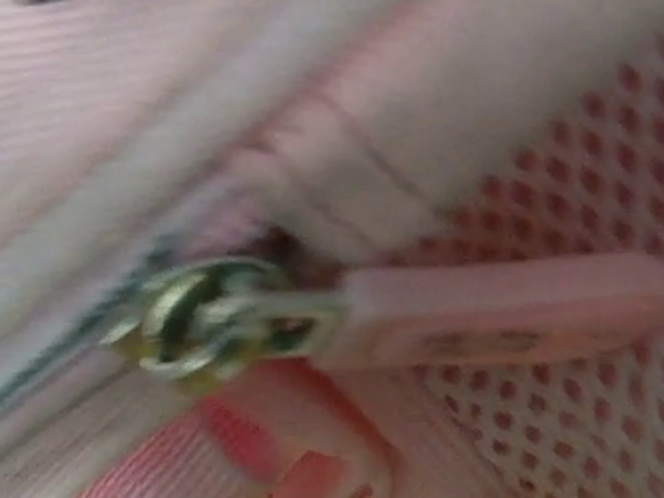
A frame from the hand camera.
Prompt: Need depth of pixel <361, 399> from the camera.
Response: 0.084 m.

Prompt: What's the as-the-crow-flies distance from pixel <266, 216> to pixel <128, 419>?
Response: 0.028 m.

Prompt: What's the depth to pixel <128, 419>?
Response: 0.083 m.

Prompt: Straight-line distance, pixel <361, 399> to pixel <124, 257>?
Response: 0.029 m.

